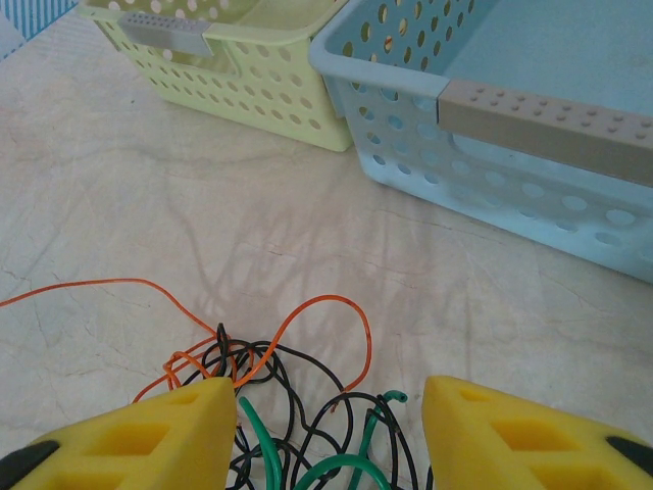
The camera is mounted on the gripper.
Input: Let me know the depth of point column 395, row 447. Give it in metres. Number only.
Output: 0.150
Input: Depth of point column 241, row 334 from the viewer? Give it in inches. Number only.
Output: 7.8
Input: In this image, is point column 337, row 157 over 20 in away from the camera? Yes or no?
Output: no
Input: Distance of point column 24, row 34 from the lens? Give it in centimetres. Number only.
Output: 54.5
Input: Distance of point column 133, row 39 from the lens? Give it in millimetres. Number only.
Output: 240
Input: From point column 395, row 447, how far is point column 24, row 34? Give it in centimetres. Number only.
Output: 69.1
